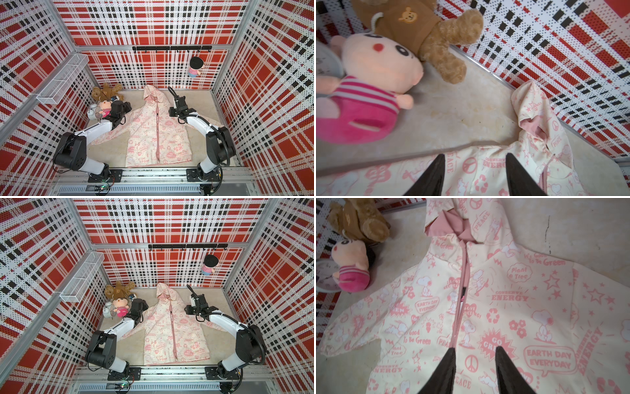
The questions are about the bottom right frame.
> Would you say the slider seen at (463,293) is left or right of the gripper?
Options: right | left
left
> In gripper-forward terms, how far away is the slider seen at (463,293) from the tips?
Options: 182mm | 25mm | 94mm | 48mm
182mm
